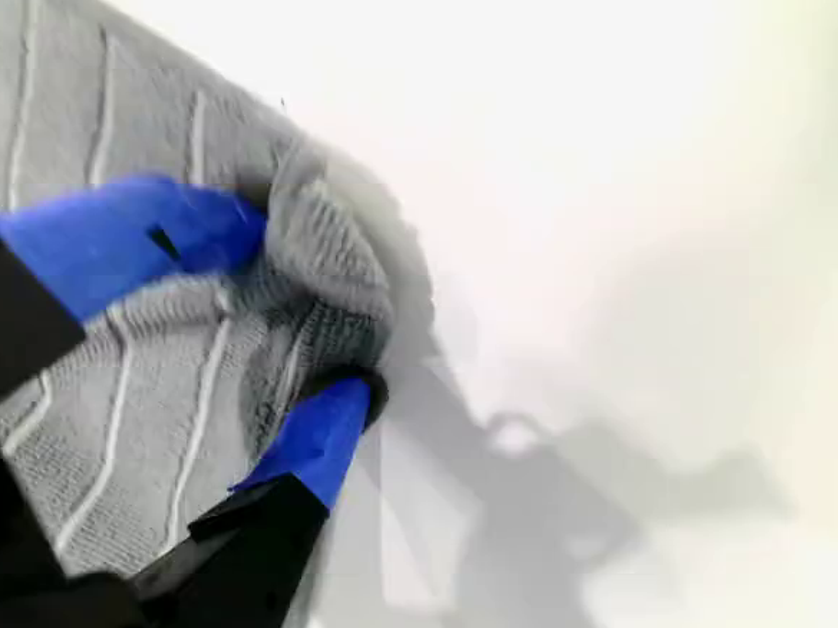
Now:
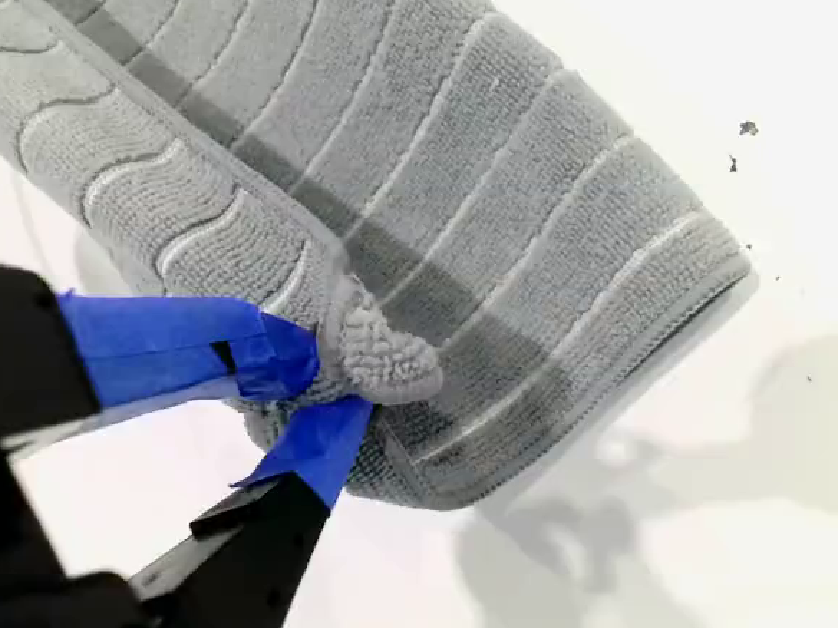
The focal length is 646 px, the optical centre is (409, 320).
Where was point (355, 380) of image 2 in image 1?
moved
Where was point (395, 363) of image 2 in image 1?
moved
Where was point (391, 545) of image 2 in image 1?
out of view
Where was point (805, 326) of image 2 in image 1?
out of view
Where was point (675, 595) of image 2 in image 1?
out of view
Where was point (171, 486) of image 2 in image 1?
out of view
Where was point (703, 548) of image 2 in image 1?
out of view
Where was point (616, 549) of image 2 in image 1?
out of view
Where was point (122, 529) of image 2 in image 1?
out of view
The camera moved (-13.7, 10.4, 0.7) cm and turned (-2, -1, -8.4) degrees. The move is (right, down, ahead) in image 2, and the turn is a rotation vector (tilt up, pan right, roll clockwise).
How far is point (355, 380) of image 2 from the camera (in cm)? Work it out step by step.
Same point in image 1: it moved, so can't triangulate
Estimated depth ~ 13.8 cm
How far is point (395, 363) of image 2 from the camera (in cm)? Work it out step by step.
Same point in image 1: it moved, so can't triangulate
Estimated depth ~ 13.9 cm
